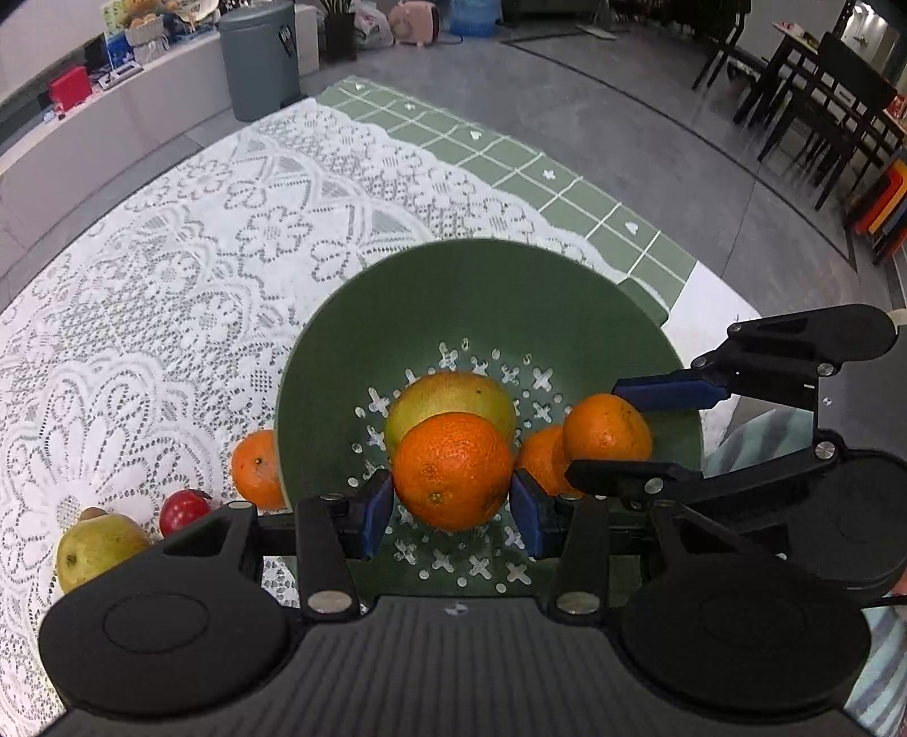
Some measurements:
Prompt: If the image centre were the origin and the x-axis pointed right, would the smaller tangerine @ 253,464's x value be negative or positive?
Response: negative

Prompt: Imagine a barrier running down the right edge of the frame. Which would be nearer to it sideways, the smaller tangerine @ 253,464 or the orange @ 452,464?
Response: the orange

